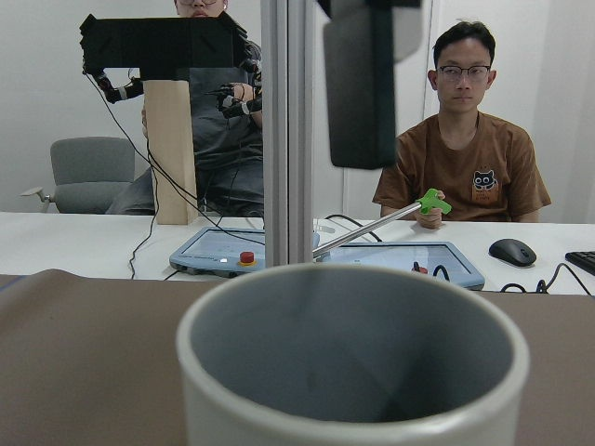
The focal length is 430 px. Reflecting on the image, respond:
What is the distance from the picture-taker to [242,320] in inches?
5.45

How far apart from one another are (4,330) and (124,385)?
7.72 inches

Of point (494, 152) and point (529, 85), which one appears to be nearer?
point (494, 152)

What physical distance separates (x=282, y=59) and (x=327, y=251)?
0.492 meters

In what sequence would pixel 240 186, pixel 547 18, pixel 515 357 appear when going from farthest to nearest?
pixel 547 18, pixel 240 186, pixel 515 357

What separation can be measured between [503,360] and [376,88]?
4.38 inches

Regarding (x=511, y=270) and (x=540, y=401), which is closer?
(x=540, y=401)

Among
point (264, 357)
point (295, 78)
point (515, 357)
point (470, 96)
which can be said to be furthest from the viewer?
point (470, 96)

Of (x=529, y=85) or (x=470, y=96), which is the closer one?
(x=470, y=96)

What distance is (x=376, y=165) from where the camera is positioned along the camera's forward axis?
0.619 ft

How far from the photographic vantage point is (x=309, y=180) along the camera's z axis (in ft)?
1.761

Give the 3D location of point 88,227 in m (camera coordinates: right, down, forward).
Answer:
(-0.594, 0.016, 1.217)

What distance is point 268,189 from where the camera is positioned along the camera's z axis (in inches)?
21.35

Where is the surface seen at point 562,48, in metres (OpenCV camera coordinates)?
(1.374, -0.900, 2.225)

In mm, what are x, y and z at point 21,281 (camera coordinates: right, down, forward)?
(-391, 84, 606)

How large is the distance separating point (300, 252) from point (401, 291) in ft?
1.390

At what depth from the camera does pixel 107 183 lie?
7.886 ft

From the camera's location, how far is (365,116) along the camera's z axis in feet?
0.604

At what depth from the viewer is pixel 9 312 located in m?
0.523

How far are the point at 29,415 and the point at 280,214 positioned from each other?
328mm

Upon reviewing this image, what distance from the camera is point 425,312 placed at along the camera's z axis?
0.137 m

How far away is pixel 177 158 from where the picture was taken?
3.911 ft

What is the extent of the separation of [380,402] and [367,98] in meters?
0.118
